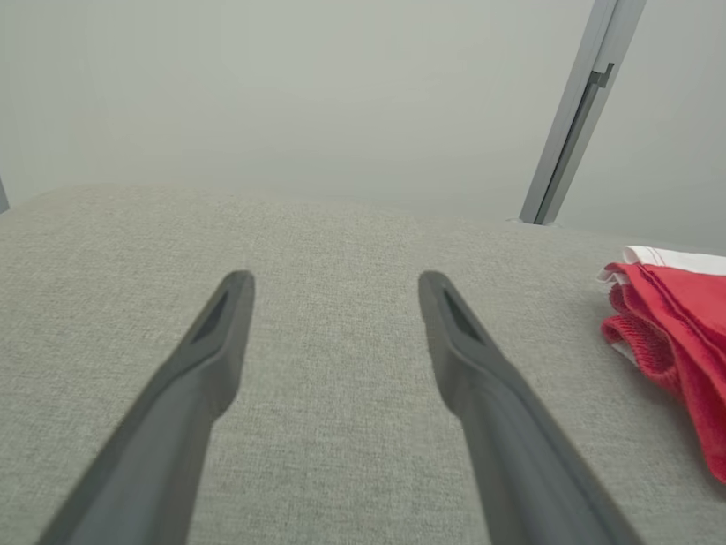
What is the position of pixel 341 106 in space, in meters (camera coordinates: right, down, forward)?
(-0.034, -0.266, 0.676)

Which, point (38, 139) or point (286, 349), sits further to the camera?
point (38, 139)

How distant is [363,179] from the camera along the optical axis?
74.4cm

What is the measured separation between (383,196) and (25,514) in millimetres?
655

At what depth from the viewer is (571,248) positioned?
1.304ft

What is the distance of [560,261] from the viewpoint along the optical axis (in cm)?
37.1

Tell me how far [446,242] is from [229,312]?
0.31 metres

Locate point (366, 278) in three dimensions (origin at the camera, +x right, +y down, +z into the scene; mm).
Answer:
(2, 3, 318)

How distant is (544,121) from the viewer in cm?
67.5

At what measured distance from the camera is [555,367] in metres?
0.26

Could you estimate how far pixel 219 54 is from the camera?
641 mm

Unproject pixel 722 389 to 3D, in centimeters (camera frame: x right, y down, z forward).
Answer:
(17.2, 5.6, 21.1)

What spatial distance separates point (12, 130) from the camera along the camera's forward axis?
72.7cm

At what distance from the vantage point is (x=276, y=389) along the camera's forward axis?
0.745 ft

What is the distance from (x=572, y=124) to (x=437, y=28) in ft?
0.87

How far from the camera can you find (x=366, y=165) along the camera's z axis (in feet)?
2.39

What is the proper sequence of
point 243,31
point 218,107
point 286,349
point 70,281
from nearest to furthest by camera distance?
1. point 286,349
2. point 70,281
3. point 243,31
4. point 218,107

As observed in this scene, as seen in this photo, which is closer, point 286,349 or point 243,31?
point 286,349

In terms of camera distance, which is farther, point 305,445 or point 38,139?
point 38,139

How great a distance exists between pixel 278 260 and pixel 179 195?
0.556ft

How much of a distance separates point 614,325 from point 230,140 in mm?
639

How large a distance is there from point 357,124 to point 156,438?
68.1 cm

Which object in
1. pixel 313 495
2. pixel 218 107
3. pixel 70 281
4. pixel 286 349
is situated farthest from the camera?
pixel 218 107
